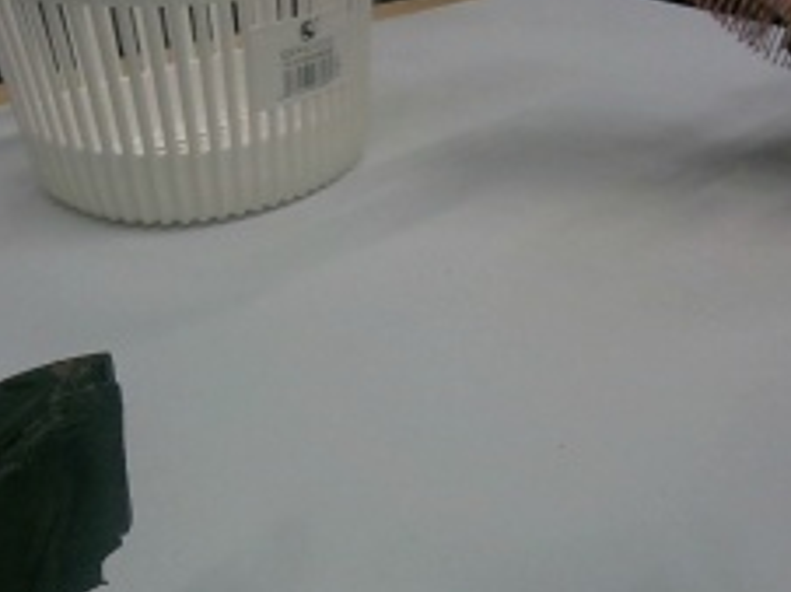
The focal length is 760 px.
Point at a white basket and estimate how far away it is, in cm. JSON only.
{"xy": [183, 43], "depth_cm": 25.6}
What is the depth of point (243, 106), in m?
0.277
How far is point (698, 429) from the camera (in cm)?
21.9
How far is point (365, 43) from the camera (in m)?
0.317
